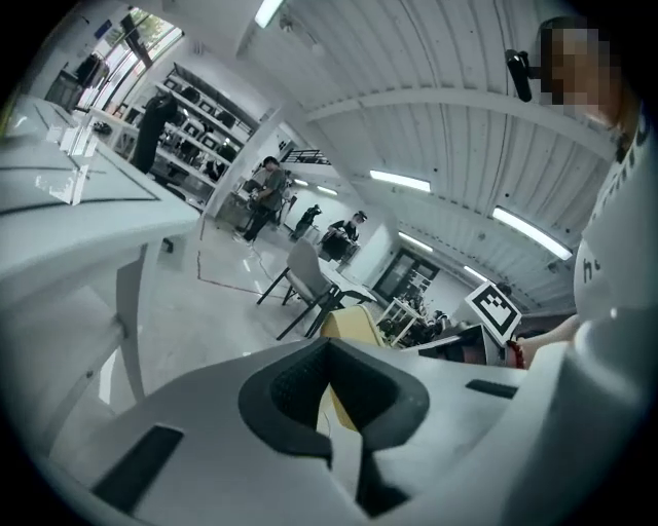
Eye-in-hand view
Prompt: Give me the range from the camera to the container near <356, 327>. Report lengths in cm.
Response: The camera is 18.8 centimeters from the container near <356, 327>.

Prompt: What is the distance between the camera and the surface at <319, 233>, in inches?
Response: Roughly 207.0 inches.

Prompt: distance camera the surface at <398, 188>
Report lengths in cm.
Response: I'd estimate 299.8 centimeters.

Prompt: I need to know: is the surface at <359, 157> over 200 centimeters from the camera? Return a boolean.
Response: true

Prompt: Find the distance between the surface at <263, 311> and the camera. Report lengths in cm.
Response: Roughly 134.9 centimeters from the viewpoint.

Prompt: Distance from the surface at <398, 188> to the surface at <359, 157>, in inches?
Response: It comes to 44.8 inches.

